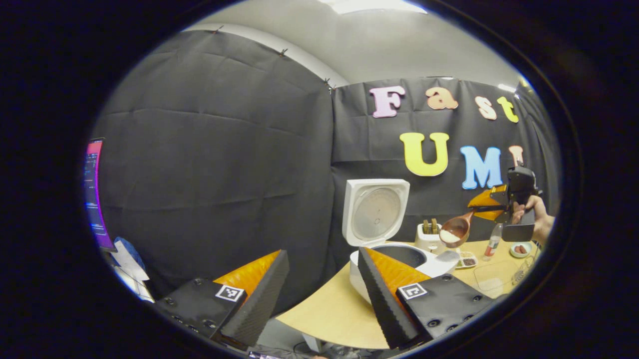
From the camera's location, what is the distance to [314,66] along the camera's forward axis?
2104 mm

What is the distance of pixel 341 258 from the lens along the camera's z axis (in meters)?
1.15

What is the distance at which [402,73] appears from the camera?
2.02 m

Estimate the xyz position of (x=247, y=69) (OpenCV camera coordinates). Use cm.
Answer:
(-41.4, -72.0, 61.1)

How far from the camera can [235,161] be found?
639mm

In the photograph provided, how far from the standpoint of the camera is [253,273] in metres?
0.10

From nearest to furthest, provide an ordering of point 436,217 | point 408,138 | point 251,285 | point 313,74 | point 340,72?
point 251,285 → point 436,217 → point 408,138 → point 313,74 → point 340,72

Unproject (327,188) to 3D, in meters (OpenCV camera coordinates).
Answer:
(0.048, 0.055, 1.182)

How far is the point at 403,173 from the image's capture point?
95.3cm

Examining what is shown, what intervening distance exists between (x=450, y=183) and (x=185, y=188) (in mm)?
1379

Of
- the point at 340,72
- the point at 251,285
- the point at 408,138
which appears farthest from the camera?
the point at 340,72

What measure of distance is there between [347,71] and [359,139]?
256.9cm

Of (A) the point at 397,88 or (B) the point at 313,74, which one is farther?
(B) the point at 313,74

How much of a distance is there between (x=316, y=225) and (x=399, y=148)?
32.74 inches

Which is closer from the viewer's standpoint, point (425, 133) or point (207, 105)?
point (207, 105)

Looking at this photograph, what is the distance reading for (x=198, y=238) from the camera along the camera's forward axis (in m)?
0.48

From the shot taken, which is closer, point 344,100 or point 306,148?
point 306,148

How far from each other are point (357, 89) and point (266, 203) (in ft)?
4.27

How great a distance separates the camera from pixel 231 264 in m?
0.57

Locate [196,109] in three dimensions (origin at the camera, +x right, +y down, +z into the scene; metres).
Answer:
(-0.521, -0.345, 0.448)

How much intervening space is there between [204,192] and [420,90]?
5.072 feet

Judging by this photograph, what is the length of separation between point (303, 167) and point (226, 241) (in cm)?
67.3

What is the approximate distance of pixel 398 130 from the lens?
0.98 meters
